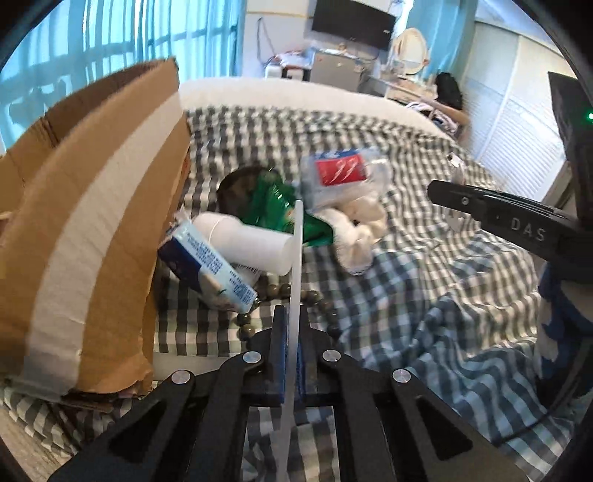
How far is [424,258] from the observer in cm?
22.4

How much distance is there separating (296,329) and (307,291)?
0.380ft

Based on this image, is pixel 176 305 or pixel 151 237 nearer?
pixel 151 237

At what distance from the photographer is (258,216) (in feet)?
0.70

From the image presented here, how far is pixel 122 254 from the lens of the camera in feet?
0.35

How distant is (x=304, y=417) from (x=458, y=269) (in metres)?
0.21

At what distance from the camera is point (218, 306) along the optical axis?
17.0 centimetres

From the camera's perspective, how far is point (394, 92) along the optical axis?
4.343 ft

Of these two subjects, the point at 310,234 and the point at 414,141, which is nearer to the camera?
the point at 310,234

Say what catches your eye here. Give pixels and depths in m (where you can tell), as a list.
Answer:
- translucent white comb [297,267]
- blue-white cloth [463,356]
- blue tissue pack [208,267]
- cardboard box [85,237]
- red label [341,174]: 0.235 m
- white bottle [248,245]: 0.185 m

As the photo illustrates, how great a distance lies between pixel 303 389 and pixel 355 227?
7.98 inches

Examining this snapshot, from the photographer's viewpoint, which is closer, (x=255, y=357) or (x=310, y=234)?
(x=255, y=357)

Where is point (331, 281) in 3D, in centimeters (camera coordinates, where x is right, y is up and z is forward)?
(4.1, -2.6, 21.6)

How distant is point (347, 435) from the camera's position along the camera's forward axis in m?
0.04

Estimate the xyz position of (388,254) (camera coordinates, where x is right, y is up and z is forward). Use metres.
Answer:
(0.102, -0.001, 0.216)

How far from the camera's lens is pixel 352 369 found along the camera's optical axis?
6.5 centimetres

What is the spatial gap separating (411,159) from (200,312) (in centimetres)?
36.6

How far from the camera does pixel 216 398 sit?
0.168 feet
